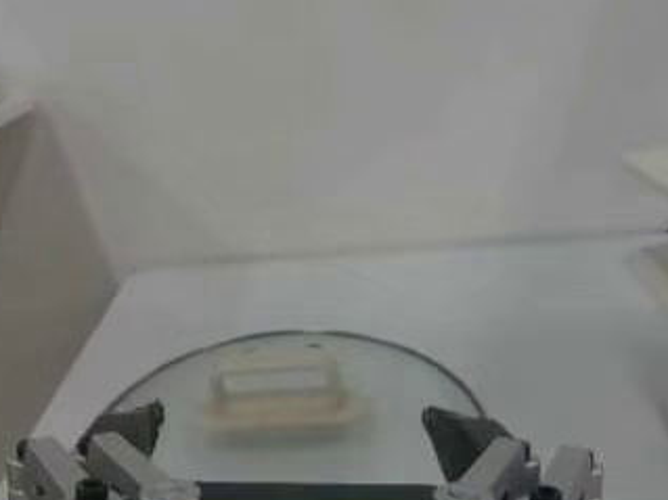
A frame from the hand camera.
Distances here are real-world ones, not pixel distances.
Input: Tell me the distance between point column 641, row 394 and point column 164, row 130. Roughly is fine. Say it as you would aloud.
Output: Twenty inches
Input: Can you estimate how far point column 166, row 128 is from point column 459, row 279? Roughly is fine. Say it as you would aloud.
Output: Thirteen inches
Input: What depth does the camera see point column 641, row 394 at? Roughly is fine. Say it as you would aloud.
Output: Twenty inches
